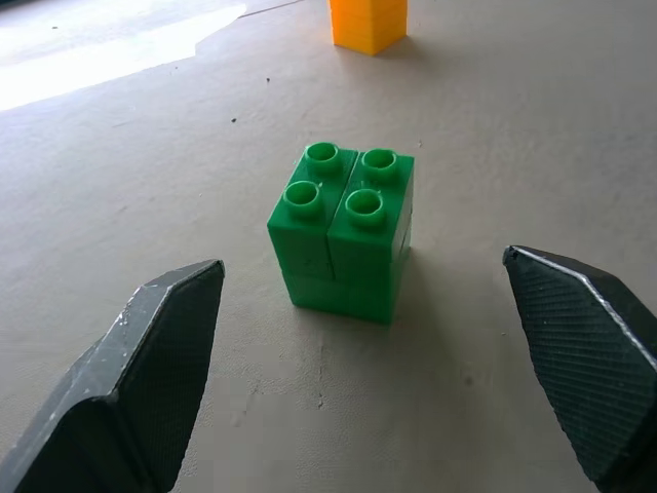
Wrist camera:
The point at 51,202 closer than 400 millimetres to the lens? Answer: yep
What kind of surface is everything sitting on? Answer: It's a plain, greyish flat surface with some specks and scuffs.
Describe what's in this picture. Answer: A green toy brick block sits between two dark gripper fingers on a grey surface, with part of an orange block behind it.
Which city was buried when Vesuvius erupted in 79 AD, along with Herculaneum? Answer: Pompeii was buried in that eruption.
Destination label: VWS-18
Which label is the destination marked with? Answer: The destination is labelled VWS-18.
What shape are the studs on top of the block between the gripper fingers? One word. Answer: Round
